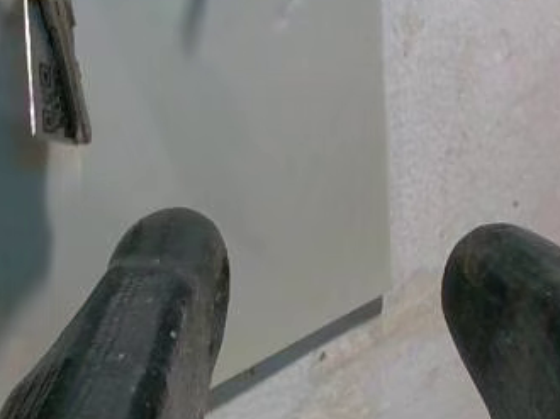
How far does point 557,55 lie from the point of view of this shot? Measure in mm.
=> About 334 mm from the camera.
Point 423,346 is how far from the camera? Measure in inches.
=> 12.1 in from the camera.
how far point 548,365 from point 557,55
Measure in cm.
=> Somewhere around 29.9 cm.
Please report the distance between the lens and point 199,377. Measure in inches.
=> Approximately 3.2 in.
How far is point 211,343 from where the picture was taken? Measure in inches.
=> 3.6 in or so.
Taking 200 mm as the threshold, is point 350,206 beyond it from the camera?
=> yes
